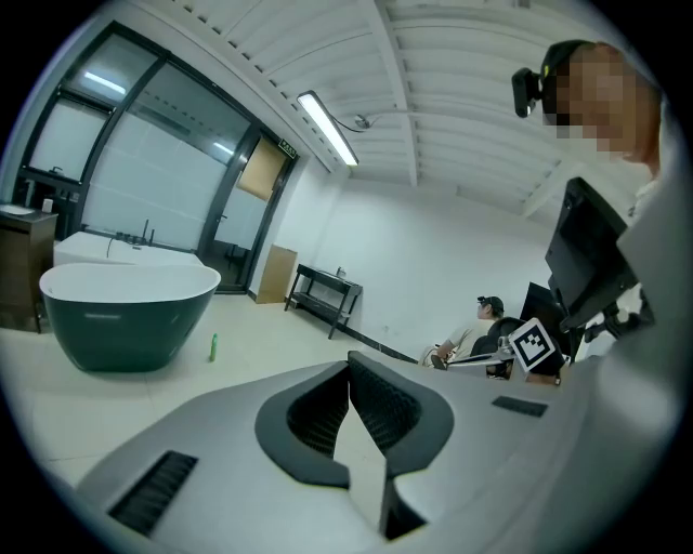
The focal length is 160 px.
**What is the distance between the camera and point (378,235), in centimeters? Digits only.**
247.9

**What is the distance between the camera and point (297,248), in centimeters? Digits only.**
281.1

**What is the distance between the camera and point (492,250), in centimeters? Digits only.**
180.0

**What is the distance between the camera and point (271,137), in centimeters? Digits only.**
184.8

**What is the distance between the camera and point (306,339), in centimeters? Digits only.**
195.7

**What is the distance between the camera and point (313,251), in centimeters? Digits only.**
277.0

